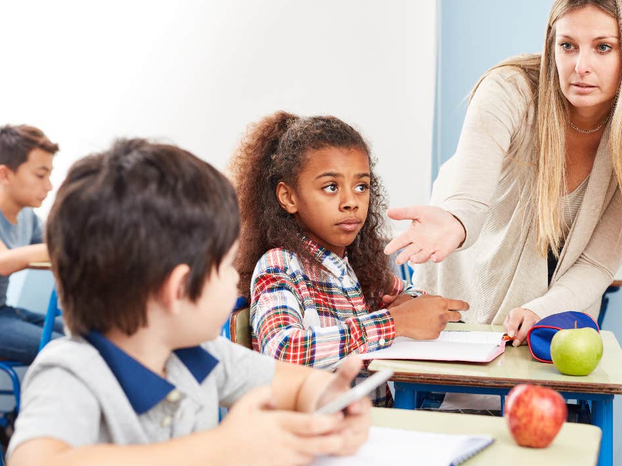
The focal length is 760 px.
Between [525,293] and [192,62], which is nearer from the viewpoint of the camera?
[525,293]

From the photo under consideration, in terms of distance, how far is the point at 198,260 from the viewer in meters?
0.78

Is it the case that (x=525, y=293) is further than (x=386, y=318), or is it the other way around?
(x=525, y=293)

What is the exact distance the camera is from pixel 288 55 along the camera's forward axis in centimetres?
352

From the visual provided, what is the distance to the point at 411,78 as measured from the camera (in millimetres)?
3389

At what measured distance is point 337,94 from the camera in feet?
11.5

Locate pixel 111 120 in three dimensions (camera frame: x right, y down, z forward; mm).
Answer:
(-971, -548, 3683)

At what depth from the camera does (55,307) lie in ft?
8.47

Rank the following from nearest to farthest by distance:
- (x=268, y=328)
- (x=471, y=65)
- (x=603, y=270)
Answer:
(x=268, y=328) → (x=603, y=270) → (x=471, y=65)

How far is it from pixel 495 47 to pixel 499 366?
213cm

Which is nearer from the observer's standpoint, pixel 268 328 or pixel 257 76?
pixel 268 328

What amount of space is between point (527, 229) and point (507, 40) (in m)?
1.63

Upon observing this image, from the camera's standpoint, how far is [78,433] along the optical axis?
0.71 m

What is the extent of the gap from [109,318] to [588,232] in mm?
1316

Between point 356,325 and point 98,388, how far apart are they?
0.82 m

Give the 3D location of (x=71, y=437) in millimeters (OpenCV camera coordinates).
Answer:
(-221, 189, 703)

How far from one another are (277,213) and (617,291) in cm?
179

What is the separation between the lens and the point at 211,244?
2.61 ft

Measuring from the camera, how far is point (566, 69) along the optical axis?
1602 millimetres

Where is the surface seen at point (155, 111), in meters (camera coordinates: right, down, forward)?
(-0.76, -0.59, 3.67)

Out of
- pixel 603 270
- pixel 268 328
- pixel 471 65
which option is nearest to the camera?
pixel 268 328

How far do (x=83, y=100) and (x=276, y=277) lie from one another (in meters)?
2.48

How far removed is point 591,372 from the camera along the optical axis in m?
1.34
